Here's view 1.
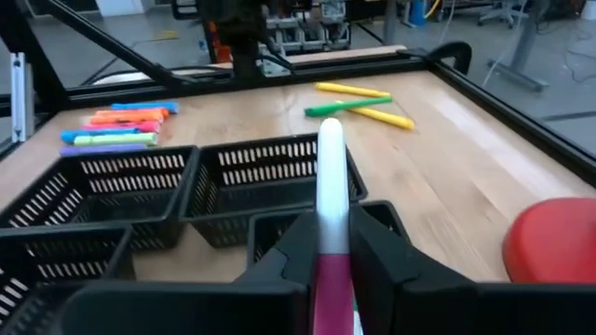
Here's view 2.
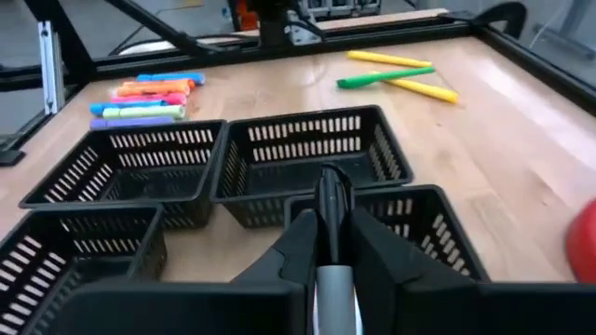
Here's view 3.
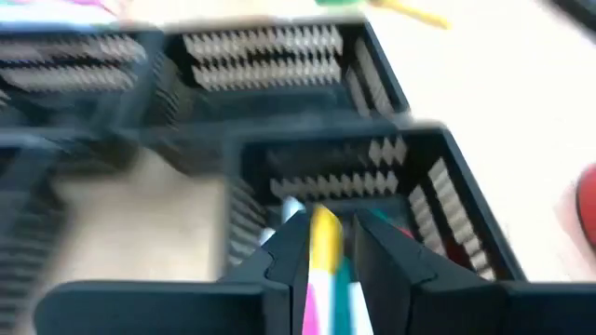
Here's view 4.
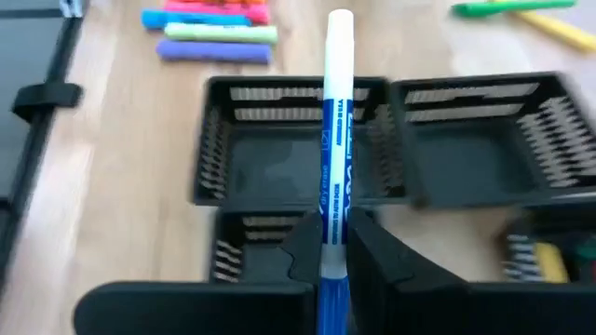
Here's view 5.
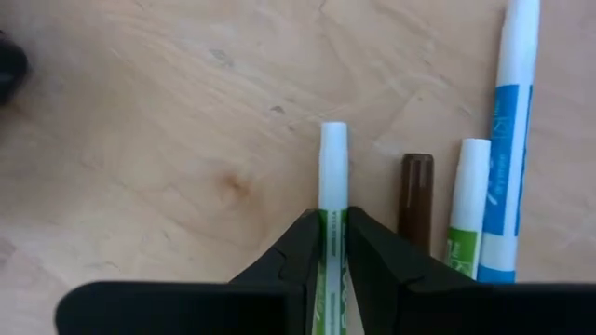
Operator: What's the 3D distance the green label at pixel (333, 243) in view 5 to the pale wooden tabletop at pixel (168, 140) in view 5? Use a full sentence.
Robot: A string stretched from the green label at pixel (333, 243) in view 5 to the pale wooden tabletop at pixel (168, 140) in view 5 would measure 2.7 inches.
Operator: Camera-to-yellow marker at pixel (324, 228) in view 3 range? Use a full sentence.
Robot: The range from the camera to the yellow marker at pixel (324, 228) in view 3 is 6.4 inches.
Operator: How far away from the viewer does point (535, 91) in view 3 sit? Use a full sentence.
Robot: Point (535, 91) in view 3 has a depth from the camera of 9.9 inches.
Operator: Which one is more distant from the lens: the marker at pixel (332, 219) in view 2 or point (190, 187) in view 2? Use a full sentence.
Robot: From the camera's viewpoint, the farther of the marker at pixel (332, 219) in view 2 and point (190, 187) in view 2 is point (190, 187) in view 2.
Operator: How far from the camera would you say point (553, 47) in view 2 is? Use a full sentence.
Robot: The distance between the lens and point (553, 47) in view 2 is 84.0 inches.
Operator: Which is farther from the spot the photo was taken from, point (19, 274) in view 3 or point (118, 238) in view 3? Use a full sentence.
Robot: Comparing point (19, 274) in view 3 with point (118, 238) in view 3, the object at greater depth is point (118, 238) in view 3.
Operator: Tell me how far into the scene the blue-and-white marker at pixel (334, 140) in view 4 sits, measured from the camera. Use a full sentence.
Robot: The distance from the camera to the blue-and-white marker at pixel (334, 140) in view 4 comes out to 3.9 inches.
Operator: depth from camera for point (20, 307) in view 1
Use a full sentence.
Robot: The depth of point (20, 307) in view 1 is 9.4 inches.
